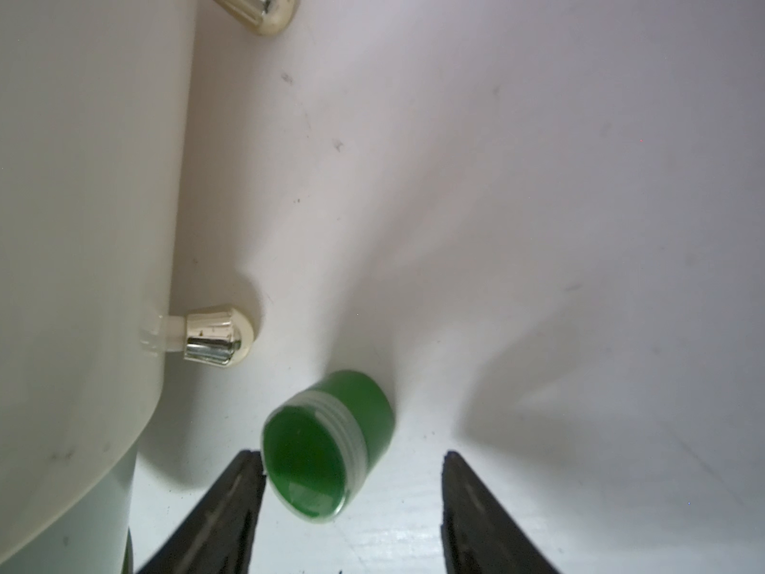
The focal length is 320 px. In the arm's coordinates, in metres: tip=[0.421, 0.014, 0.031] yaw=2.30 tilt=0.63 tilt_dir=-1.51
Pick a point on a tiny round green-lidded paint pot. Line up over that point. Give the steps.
Tiny round green-lidded paint pot: pixel (327, 433)
Where the gripper would land: (344, 468)
Gap right in the picture ≈ -0.002 m
Gap up in the picture ≈ 0.011 m
Picture right, in the arm's axes = (cos(yaw), sin(yaw)) = (cos(2.30), sin(2.30)) = (-0.666, 0.746)
Picture up, in the arm's axes = (-sin(yaw), cos(yaw)) = (-0.746, -0.666)
Move = gap right · picture right + gap up · picture up = -0.002 · (-0.666, 0.746) + 0.011 · (-0.746, -0.666) = (-0.007, -0.009) m
Target = tip + move = (0.421, 0.014) + (-0.007, -0.009) = (0.414, 0.005) m
Length of the move = √((-0.007)² + (-0.009)²) = 0.011 m
Lined up before the move (within 0.02 m)? 0.011 < 0.02, so yes
